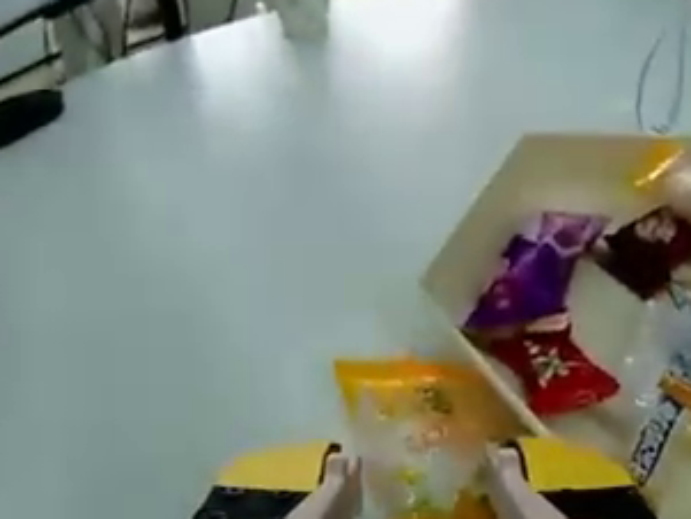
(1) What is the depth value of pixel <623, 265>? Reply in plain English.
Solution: Depth: 17 centimetres.
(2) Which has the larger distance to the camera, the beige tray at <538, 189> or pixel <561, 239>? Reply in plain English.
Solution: The beige tray at <538, 189>, it's more distant.
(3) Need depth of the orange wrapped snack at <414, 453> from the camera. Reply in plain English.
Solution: It's 13 centimetres away.
